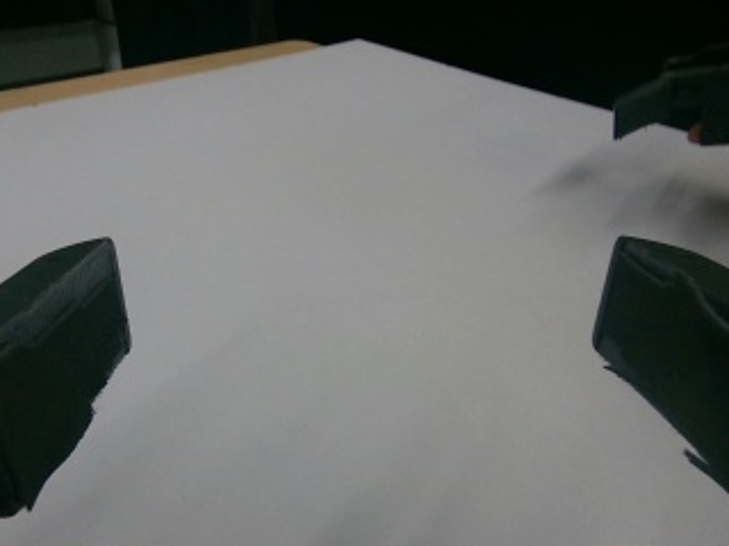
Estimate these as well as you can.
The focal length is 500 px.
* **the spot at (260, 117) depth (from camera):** 0.389 m
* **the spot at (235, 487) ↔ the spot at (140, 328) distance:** 0.080 m
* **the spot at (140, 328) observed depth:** 0.190 m
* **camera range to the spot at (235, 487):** 0.146 m
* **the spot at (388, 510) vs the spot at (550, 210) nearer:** The spot at (388, 510)
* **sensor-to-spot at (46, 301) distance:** 0.063 m
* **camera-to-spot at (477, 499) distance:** 0.158 m
